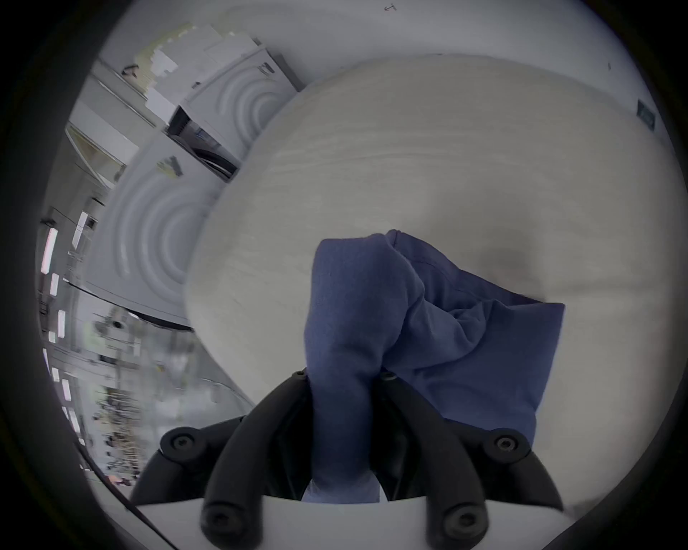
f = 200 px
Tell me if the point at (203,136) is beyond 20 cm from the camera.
yes
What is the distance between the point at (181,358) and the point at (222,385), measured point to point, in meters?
0.754 m
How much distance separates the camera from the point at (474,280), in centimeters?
15.3 cm
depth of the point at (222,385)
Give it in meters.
1.028 m
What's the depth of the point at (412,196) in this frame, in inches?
8.3 in
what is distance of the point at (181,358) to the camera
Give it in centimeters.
134.0 cm
